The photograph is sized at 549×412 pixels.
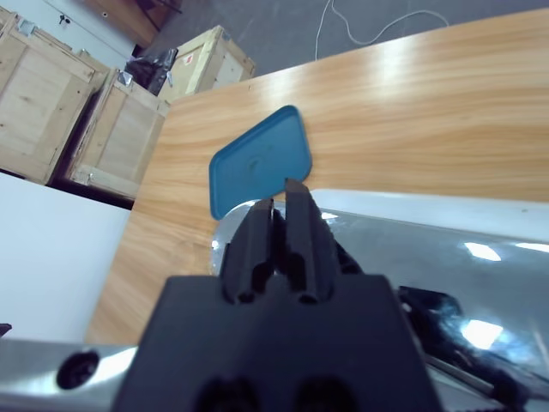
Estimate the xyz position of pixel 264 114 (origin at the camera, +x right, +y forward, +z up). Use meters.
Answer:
(-0.032, 0.494, 0.200)

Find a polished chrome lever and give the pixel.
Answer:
[446,258]

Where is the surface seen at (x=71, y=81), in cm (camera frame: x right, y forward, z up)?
(-85.2, 101.3, 55.6)

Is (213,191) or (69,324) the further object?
(69,324)

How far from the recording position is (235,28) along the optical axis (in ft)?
7.256

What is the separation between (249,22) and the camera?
83.08 inches

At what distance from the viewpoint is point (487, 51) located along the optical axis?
0.968ft

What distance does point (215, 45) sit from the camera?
1.277m

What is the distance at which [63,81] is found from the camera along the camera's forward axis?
99.0 cm

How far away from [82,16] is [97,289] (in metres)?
4.488

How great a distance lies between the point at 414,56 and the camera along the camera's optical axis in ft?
1.138

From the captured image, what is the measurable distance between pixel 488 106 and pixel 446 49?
10.5 centimetres

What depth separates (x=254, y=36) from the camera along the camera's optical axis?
2.013 meters

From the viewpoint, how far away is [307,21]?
169.1cm

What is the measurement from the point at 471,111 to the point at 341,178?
0.165 metres

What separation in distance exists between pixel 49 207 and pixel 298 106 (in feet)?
2.218

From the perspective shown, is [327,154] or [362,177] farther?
[327,154]

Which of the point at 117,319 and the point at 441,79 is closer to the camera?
the point at 441,79
